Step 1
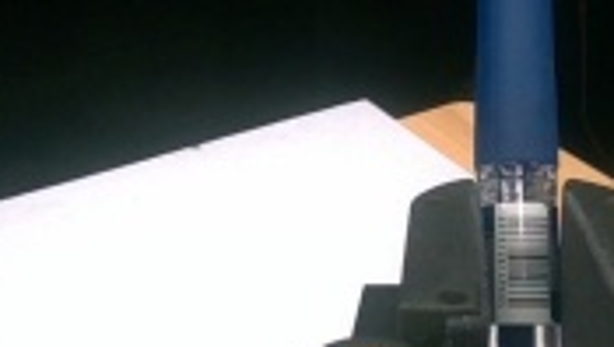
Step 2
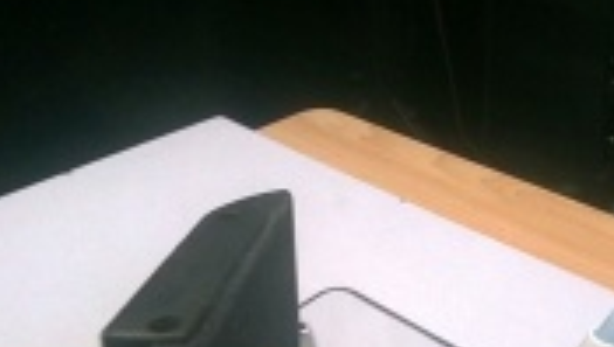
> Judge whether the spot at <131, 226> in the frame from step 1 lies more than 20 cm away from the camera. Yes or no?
yes
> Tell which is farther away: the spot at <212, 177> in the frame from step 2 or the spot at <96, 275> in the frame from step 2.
The more distant is the spot at <212, 177> in the frame from step 2.
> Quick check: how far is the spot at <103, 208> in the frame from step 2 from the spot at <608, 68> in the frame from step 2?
Roughly 129.6 cm.
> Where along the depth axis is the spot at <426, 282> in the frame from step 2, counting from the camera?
That's 40.7 cm.
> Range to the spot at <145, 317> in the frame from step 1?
It's 35.5 cm away.
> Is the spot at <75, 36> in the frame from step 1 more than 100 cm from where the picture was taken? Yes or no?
no
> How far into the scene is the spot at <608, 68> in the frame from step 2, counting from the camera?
153.2 cm or so.
